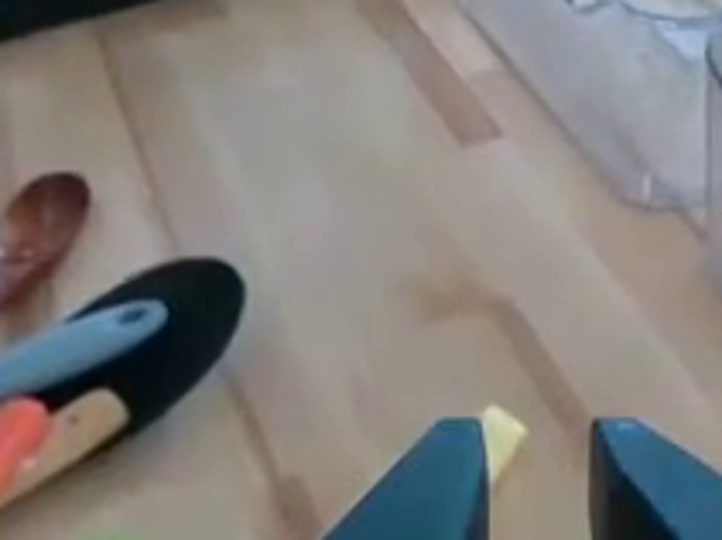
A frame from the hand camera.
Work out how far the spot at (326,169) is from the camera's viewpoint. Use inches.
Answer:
21.1
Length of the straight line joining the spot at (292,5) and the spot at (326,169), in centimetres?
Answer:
15.0
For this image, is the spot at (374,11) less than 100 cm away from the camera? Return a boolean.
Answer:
True
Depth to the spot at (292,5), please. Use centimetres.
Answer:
64.2
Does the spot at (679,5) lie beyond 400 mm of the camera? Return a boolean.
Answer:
True
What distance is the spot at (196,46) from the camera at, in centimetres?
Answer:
61.9
